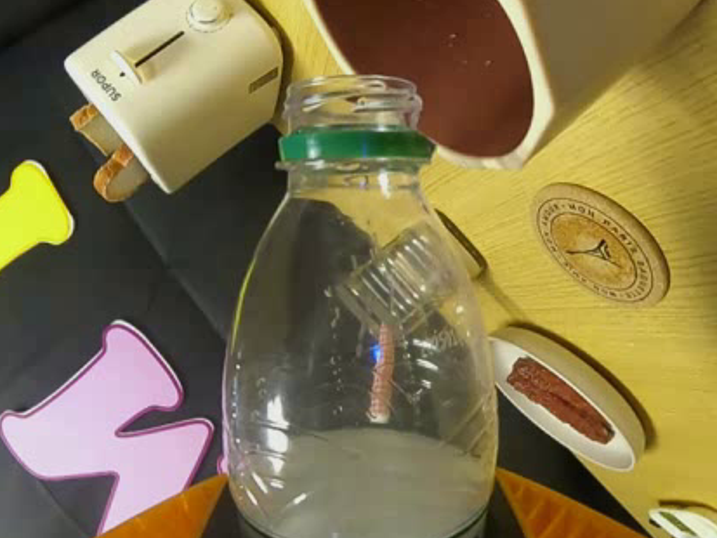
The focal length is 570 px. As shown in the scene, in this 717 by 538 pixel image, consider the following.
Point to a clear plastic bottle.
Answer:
[356, 368]

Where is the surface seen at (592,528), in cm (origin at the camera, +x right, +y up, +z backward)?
(5.1, -6.6, -10.6)

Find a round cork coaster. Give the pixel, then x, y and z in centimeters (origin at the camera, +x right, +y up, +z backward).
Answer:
(601,243), at (15.1, 1.7, -33.1)

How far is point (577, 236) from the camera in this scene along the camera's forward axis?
34.9cm

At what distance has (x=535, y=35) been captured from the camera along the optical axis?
10.3 cm

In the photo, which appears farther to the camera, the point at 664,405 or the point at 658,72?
the point at 664,405

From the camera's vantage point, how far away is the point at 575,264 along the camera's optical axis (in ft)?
1.245

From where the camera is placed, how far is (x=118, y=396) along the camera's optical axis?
0.674 metres

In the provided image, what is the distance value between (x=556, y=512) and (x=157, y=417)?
651mm

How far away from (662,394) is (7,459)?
2.649 ft

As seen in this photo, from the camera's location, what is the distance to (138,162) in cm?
48.4

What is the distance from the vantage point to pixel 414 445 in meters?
0.105

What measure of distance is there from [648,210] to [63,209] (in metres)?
0.724

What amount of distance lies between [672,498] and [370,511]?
0.672m

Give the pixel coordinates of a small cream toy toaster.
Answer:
(176,80)

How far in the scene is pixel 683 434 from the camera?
437mm

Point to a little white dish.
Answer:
(568, 403)

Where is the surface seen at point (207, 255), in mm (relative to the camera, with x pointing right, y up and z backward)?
(-193, 18, -710)

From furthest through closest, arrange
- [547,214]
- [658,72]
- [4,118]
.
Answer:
[4,118]
[547,214]
[658,72]

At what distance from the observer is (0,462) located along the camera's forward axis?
652 millimetres

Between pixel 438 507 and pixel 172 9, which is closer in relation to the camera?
pixel 438 507
